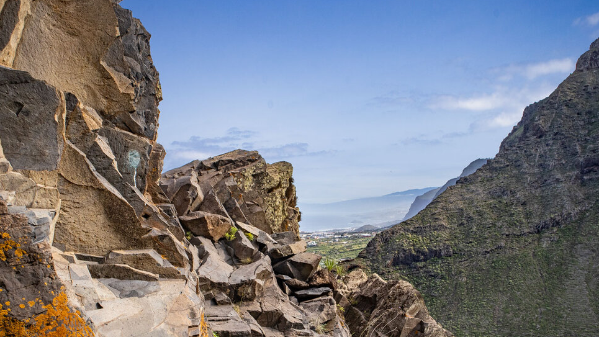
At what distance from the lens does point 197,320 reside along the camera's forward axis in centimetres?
812

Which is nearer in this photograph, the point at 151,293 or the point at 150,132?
the point at 151,293

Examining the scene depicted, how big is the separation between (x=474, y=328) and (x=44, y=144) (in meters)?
61.9

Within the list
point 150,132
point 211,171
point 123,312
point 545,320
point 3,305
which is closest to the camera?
point 3,305

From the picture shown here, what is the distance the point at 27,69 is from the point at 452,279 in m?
70.4

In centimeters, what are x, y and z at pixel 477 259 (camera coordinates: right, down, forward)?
(2932, 1500, 7271)

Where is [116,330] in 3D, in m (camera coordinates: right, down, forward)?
(-2.91, 2.59, 7.03)

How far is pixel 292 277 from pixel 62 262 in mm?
11152

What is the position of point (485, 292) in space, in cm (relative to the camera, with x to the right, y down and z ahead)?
(2805, 1867, 6627)

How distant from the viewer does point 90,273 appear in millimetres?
8860

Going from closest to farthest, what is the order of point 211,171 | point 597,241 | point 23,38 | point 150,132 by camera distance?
point 23,38, point 150,132, point 211,171, point 597,241

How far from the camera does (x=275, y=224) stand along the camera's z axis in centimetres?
2314

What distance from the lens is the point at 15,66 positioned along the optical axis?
9830 millimetres

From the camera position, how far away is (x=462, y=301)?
6579 cm

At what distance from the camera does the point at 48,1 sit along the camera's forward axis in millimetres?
10886

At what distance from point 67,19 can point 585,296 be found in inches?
2816

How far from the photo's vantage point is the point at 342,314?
19.1 metres

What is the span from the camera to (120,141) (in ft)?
39.2

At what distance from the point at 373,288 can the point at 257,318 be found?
10031 mm

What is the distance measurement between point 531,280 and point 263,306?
65.0 m

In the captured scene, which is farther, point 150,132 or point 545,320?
point 545,320

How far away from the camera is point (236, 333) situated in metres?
11.2

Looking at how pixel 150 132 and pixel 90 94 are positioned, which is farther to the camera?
pixel 150 132
